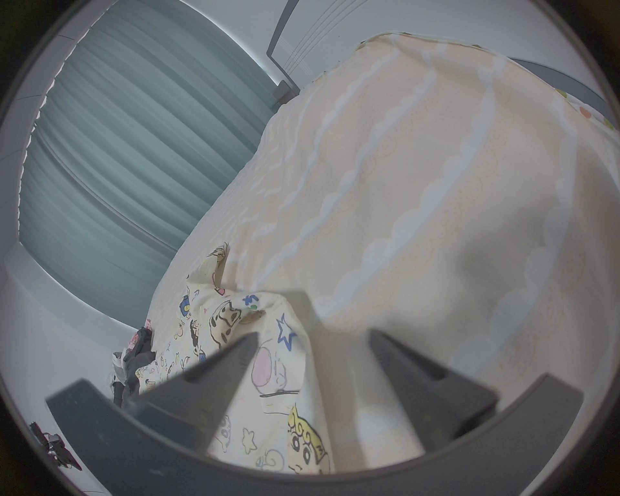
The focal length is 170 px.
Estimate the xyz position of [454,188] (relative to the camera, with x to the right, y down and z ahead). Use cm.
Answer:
(9.2, -3.8, 8.3)

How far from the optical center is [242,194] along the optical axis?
49.4cm

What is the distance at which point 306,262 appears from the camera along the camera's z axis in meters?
0.147

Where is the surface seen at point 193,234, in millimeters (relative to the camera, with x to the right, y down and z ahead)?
(-716, -82, 900)

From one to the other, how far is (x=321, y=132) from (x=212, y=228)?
52.0 cm

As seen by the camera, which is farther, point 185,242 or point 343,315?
point 185,242

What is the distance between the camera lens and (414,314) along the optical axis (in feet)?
0.243

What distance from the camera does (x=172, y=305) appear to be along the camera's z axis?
1.412 ft

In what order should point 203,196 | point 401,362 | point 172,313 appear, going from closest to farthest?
point 401,362, point 172,313, point 203,196

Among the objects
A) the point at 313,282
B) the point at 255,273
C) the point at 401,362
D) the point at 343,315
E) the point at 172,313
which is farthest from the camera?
the point at 172,313

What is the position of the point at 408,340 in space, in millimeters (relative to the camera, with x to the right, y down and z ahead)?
(50, 46, 70)

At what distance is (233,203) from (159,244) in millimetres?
1404

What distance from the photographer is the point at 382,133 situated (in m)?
0.129

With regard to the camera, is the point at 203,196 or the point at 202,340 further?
the point at 203,196

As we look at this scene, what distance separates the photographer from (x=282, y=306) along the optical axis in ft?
0.385

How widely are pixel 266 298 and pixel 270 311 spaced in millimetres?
12

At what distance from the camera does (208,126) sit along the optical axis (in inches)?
38.76

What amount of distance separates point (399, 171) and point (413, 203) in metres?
0.031

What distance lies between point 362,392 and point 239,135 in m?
1.557

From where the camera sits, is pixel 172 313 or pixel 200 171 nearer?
pixel 172 313

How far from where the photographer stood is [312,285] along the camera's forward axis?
131 millimetres

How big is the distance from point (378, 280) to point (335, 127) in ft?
0.573

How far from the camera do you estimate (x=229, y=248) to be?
0.296 metres
